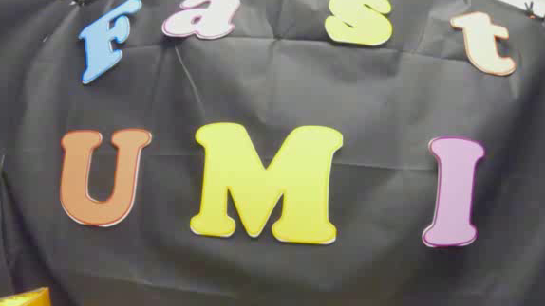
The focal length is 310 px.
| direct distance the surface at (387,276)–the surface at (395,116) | 457 millimeters |
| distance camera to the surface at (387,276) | 637 millimeters |
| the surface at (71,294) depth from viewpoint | 666 millimeters |
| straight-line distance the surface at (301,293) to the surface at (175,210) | 383 millimeters |
